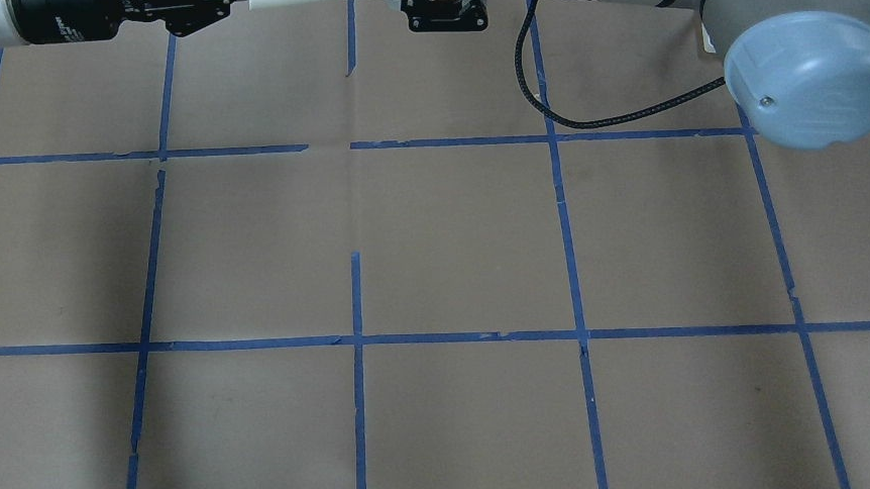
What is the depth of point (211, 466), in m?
0.74
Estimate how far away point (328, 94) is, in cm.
91.6
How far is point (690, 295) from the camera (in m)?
0.79
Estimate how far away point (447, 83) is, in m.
0.91
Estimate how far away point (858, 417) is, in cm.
72.8
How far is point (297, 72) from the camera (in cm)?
93.6
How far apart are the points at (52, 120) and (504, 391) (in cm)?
65.0
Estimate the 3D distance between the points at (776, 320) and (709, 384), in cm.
10.9
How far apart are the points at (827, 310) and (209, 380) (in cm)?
68.0
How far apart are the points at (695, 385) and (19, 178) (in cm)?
82.4
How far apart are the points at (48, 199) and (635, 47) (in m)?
0.77
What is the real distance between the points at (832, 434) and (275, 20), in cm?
79.4
